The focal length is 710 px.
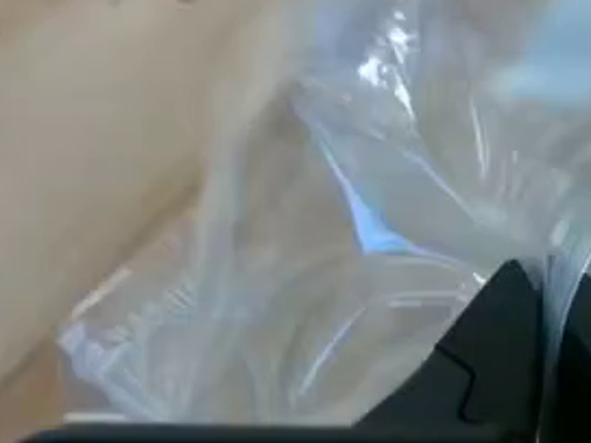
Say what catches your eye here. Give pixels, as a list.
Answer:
- clear plastic bag [478,140]

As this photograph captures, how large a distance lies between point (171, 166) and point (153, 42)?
5.9cm

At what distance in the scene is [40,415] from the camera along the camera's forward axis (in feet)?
0.777

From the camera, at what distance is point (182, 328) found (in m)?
0.239

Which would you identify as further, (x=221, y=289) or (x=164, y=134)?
(x=164, y=134)

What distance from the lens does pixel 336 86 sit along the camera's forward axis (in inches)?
10.53

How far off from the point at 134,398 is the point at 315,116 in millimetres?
110

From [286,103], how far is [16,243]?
10.1 centimetres

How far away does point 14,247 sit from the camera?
0.264 meters

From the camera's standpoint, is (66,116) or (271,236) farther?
(66,116)

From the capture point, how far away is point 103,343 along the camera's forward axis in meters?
0.242

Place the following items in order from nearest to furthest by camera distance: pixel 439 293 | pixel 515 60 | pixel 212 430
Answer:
pixel 212 430, pixel 439 293, pixel 515 60

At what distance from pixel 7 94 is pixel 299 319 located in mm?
147

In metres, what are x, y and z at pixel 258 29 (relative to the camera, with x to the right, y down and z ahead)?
(-0.014, -0.076, 0.286)

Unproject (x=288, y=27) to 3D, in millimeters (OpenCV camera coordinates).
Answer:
(-2, -77, 283)

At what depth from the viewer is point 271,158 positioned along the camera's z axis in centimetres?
25.9

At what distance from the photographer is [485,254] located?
22.8 cm

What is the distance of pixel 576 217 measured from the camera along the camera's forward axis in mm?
229
